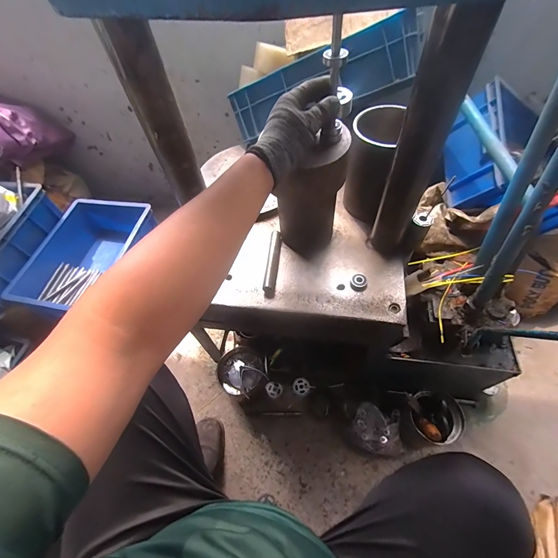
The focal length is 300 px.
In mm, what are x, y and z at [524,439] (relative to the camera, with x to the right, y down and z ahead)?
(652, 427, 789)

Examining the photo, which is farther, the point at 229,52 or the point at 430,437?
the point at 229,52

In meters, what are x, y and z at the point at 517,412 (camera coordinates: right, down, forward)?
(0.660, 0.368, 0.821)

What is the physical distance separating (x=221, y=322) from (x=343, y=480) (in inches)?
20.92

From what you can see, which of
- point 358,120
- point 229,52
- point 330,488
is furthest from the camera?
point 229,52

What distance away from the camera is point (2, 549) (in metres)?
0.17

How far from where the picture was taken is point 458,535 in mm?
374

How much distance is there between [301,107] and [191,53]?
0.72 metres

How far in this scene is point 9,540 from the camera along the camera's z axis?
0.18 metres

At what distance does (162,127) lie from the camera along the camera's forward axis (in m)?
0.46

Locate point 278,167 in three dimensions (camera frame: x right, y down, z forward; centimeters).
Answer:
(-0.1, -14.2, 37.7)

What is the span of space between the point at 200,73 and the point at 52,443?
105.3cm

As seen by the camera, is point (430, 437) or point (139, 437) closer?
point (139, 437)

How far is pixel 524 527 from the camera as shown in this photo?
1.191 ft

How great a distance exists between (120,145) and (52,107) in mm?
228

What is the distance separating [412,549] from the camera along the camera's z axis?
0.38 m

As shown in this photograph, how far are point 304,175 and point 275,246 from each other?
7.85 inches

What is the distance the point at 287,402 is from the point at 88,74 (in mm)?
1222

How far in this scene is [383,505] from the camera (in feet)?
1.38

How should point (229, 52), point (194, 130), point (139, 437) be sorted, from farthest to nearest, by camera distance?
point (194, 130) > point (229, 52) > point (139, 437)

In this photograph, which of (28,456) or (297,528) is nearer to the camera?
(28,456)

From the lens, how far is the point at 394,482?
0.43m

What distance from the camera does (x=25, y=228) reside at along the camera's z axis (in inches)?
34.08
